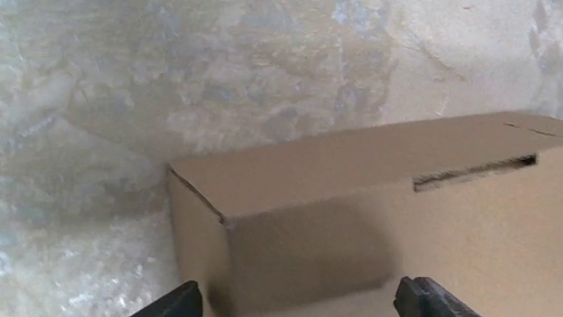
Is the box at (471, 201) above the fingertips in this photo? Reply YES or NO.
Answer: YES.
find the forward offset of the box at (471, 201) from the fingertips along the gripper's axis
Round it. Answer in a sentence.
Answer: The forward offset of the box at (471, 201) from the gripper's fingertips along the gripper's axis is 0.03 meters.
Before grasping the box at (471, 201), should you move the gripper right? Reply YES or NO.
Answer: YES
